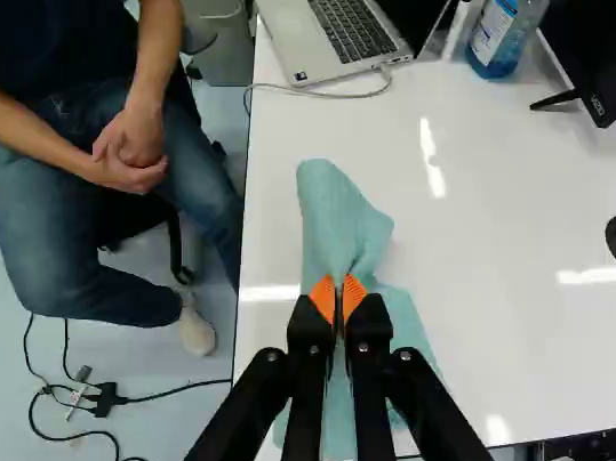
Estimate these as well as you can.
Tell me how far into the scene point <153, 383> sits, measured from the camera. 1.007 m
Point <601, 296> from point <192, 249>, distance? 1.253 m
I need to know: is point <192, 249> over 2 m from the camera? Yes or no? no
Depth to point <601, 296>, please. 0.272 m
